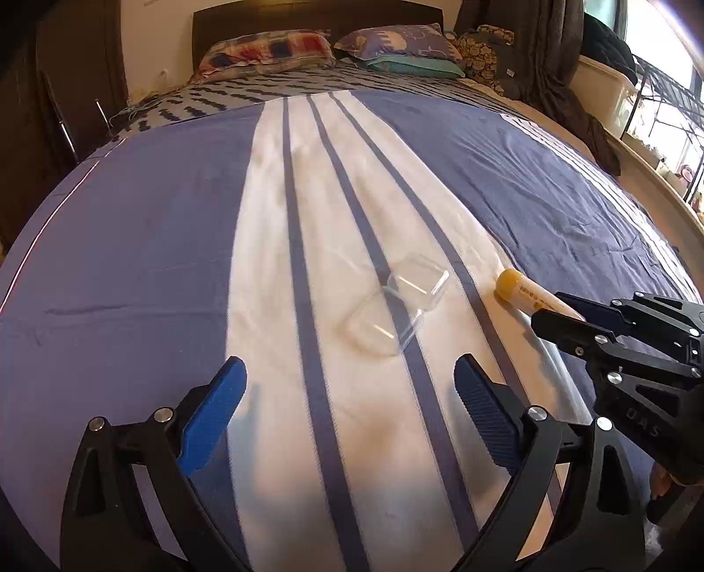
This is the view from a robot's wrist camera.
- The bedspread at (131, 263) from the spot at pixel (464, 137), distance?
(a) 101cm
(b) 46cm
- (b) 46cm
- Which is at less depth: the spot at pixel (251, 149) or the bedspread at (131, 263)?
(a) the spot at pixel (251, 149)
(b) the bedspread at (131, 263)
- (b) the bedspread at (131, 263)
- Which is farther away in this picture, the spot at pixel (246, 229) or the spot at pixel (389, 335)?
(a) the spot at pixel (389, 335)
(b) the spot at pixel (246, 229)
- (b) the spot at pixel (246, 229)
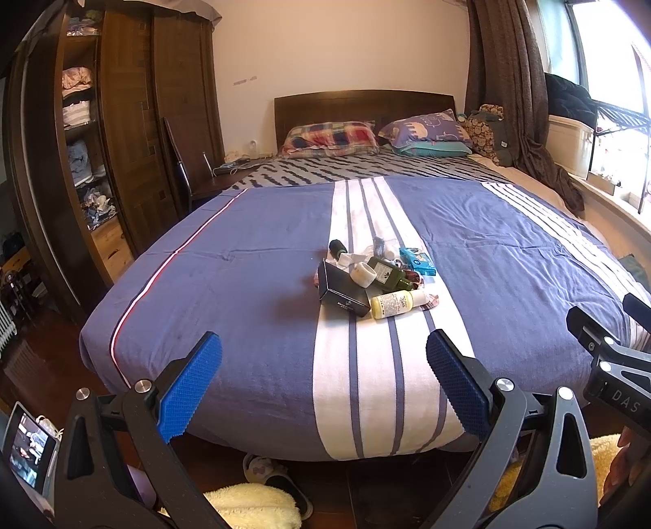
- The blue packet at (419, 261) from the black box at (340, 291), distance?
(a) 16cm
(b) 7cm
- (a) 16cm
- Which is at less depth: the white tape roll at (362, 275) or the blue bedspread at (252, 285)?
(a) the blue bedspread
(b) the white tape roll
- (b) the white tape roll
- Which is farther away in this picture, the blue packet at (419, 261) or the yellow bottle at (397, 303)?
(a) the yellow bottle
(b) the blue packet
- (b) the blue packet
